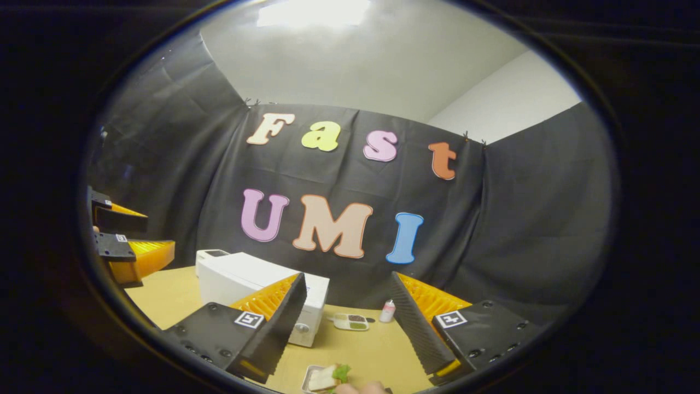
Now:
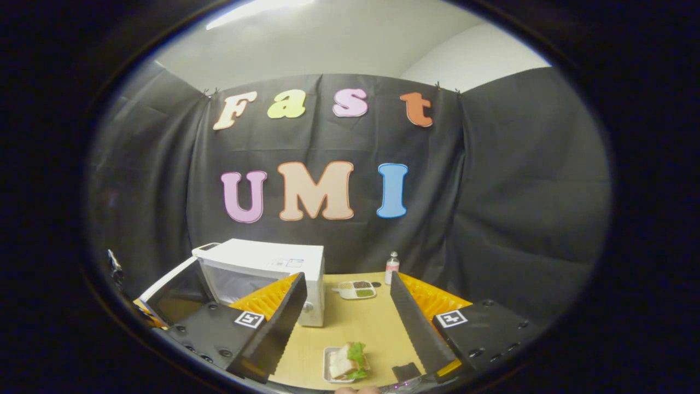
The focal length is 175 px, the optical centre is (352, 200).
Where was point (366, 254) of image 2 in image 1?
[367, 292]
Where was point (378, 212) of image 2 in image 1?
[387, 257]
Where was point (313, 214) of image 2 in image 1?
[325, 248]
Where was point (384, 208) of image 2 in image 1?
[393, 254]
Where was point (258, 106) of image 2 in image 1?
[294, 130]
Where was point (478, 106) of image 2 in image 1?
[500, 160]
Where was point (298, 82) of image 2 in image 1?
[336, 114]
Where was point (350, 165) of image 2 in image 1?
[369, 209]
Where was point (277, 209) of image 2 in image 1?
[292, 236]
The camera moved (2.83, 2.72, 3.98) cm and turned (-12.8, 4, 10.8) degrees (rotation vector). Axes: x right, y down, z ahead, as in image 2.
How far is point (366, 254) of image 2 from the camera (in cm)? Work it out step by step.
Same point in image 1: (367, 292)
Lens distortion: too large to triangulate
Depth: about 86.3 cm
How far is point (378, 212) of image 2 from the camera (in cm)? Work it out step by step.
Same point in image 1: (387, 257)
Lens distortion: too large to triangulate
Depth: about 85.0 cm
